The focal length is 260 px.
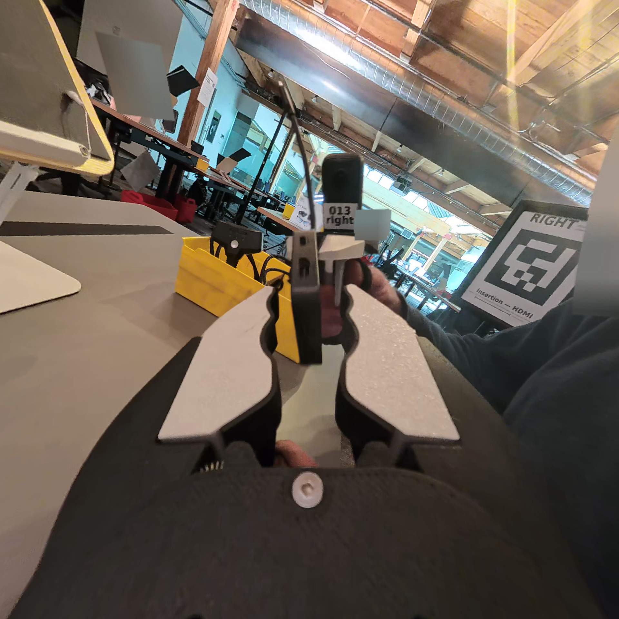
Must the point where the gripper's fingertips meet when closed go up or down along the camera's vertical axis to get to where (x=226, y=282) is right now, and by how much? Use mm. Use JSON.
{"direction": "up", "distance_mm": 35}

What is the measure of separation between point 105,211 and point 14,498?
2.238ft

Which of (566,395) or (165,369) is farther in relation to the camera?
(566,395)

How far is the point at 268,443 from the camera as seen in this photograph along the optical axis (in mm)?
268

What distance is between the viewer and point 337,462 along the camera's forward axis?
1.052ft

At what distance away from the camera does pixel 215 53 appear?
11.856 feet

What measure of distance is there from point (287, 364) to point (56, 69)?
0.488m

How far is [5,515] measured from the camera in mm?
160

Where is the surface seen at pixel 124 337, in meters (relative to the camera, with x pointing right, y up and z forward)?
(-0.233, -0.036, 0.328)

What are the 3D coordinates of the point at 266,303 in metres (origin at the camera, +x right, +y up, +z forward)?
(-0.018, 0.003, 0.110)

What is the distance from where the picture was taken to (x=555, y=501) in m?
0.200

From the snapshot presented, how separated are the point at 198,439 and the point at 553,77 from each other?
4.557 meters

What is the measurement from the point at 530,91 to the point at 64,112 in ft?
14.362

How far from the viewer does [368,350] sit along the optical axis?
0.281ft

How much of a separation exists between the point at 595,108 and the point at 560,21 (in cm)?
110.4

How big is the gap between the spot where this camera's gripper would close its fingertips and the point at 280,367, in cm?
31.6

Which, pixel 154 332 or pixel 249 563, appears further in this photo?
pixel 154 332

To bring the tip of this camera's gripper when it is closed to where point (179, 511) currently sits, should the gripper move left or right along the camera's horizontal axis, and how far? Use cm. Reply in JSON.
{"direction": "left", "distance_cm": 2.3}

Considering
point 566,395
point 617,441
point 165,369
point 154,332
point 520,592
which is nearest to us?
point 520,592

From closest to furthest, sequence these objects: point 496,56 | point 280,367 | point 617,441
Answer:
point 617,441
point 280,367
point 496,56

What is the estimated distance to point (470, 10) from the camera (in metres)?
2.698

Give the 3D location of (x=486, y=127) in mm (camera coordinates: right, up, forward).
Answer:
(2174, 2238, 3188)

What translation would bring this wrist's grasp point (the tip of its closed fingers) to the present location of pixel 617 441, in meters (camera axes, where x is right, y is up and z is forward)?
(0.231, -0.110, 0.053)

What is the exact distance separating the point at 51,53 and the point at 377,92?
14.847 feet

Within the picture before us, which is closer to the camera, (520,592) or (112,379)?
(520,592)

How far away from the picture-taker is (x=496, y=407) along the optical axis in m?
0.377

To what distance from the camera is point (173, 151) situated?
8.811 feet
